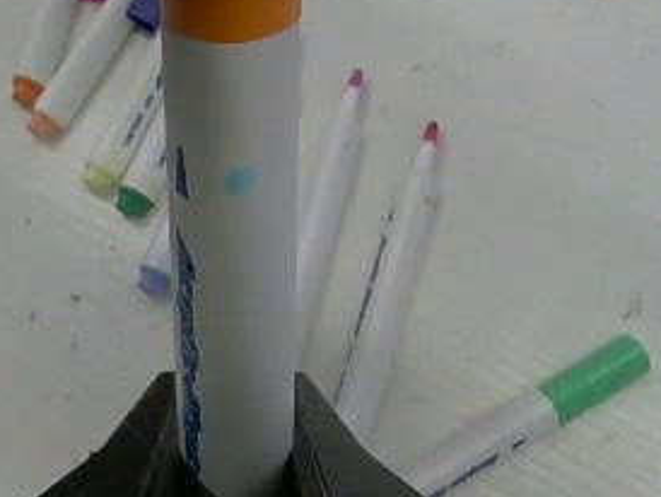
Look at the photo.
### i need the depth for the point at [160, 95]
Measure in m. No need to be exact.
Approx. 0.31 meters

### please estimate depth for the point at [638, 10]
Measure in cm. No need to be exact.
Approx. 31 centimeters

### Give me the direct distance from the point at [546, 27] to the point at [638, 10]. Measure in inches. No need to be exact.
Approx. 1 inch

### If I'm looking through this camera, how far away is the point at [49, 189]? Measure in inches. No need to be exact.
Approx. 12 inches

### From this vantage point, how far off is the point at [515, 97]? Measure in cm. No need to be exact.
Approx. 31 centimeters

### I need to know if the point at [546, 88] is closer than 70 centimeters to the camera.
Yep

